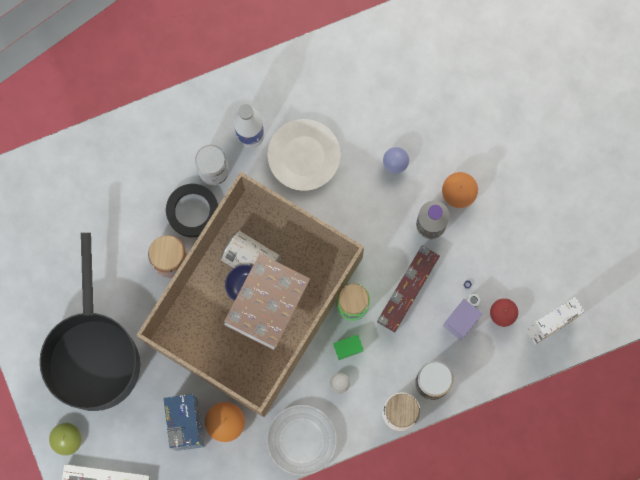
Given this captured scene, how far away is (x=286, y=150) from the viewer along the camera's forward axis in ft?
12.87

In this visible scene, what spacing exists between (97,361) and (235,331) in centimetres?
32.9

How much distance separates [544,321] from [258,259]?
1.986 feet

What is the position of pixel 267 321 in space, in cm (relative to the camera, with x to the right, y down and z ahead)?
(-10.8, 16.8, 373.4)

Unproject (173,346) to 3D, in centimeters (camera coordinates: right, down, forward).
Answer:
(-31.2, 22.7, 386.0)

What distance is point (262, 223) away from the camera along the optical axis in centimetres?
390.0

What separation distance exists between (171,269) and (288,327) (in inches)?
11.21

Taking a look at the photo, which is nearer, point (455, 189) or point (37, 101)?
point (455, 189)

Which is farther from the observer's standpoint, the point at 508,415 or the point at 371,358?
the point at 508,415

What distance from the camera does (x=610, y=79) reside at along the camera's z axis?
12.955 ft

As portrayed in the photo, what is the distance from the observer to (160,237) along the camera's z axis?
12.429 feet

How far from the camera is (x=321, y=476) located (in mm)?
4633

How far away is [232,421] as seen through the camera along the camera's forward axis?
3.76 meters

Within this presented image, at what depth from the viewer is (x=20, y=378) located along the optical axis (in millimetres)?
3854

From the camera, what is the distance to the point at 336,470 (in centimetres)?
463.5

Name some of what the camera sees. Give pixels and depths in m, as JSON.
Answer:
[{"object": "bottle", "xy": [432, 219], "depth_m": 3.757}, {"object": "box", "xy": [555, 320], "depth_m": 3.686}]

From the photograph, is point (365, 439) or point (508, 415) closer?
point (365, 439)

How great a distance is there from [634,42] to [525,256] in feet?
1.75
